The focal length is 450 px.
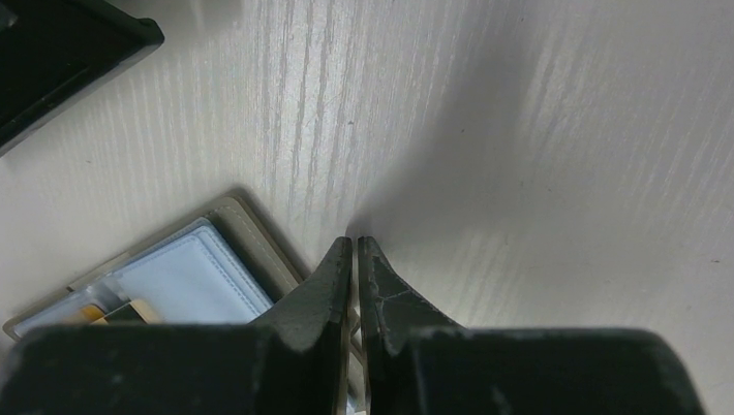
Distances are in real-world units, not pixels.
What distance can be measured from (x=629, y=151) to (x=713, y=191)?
1.00 inches

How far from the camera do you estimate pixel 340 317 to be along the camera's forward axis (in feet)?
0.272

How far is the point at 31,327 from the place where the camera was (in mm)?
215

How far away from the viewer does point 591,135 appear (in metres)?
0.121

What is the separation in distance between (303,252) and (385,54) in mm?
74

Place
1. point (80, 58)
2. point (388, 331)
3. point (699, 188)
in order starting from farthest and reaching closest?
point (699, 188), point (80, 58), point (388, 331)

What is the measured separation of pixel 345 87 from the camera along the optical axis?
0.420ft

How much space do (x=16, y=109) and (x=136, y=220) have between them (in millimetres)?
63

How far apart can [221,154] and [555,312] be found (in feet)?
0.401

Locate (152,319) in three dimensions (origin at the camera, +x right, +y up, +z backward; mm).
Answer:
(-86, -45, -178)

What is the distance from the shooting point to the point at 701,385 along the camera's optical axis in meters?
0.152

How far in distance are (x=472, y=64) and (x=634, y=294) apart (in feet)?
0.290

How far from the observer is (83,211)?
171mm

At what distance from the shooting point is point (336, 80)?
0.127 metres

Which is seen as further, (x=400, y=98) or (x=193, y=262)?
(x=193, y=262)

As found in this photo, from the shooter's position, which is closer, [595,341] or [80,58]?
[595,341]

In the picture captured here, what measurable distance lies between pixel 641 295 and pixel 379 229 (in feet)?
0.276

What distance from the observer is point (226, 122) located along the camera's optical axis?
14.1cm

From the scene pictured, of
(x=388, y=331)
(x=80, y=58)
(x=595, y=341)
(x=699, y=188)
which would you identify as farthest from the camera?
(x=699, y=188)

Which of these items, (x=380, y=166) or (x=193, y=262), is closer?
(x=380, y=166)

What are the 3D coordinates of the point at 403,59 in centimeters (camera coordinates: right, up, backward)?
(1.0, 4.1, -12.1)

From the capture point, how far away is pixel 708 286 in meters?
0.135

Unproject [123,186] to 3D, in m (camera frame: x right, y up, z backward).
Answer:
(-0.089, 0.008, -0.161)
